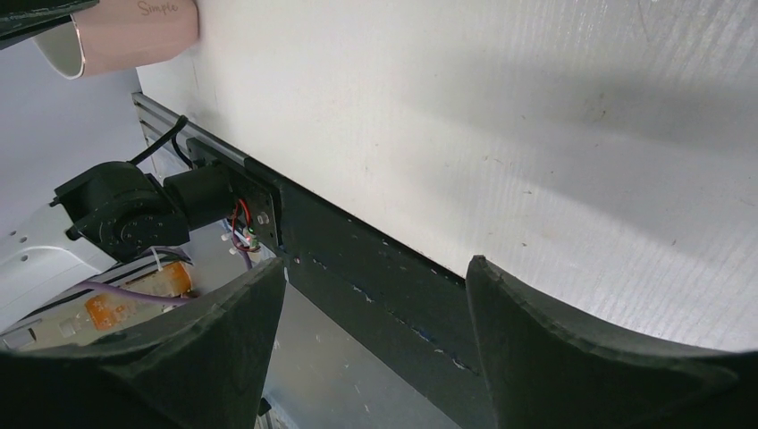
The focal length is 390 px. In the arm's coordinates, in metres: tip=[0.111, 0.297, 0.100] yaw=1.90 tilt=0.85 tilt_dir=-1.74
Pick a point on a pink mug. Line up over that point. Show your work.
Pink mug: at (130, 33)
Spot straight below the gripper: (492, 195)
Gap right in the picture: about -0.310 m
Gap up in the picture: about 0.067 m
Picture right, in the arm's axes = (cos(yaw), sin(yaw)) = (cos(1.90), sin(1.90)) = (-0.323, 0.946)
Picture up, in the arm's axes = (-sin(yaw), cos(yaw)) = (-0.946, -0.323)
Move = gap right * picture right + gap up * picture up = -0.310 * (-0.323, 0.946) + 0.067 * (-0.946, -0.323) = (0.037, -0.315) m
Target = tip + move = (0.111, 0.297) + (0.037, -0.315) = (0.148, -0.018) m
Length of the move = sqrt(0.037^2 + (-0.315)^2) = 0.317 m
Lined up to begin with (within 0.02 m)? 0.317 >= 0.02, so no
